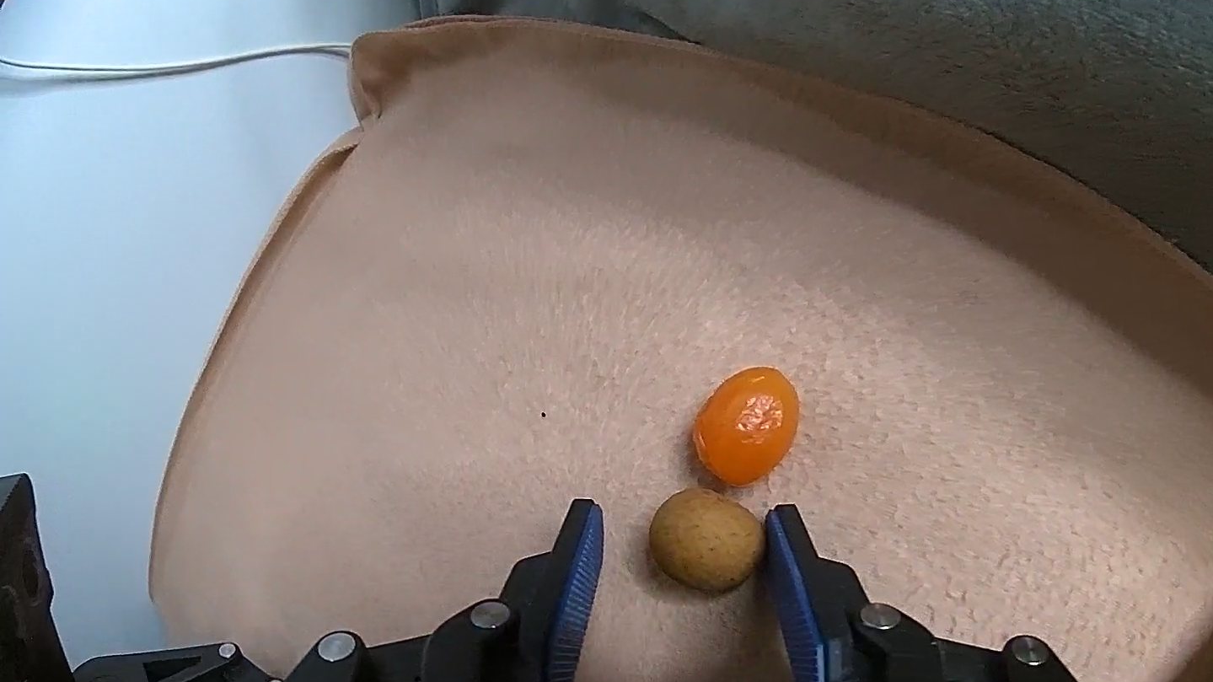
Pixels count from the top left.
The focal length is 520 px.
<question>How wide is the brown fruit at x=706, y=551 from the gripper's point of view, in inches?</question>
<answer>1.0 inches</answer>
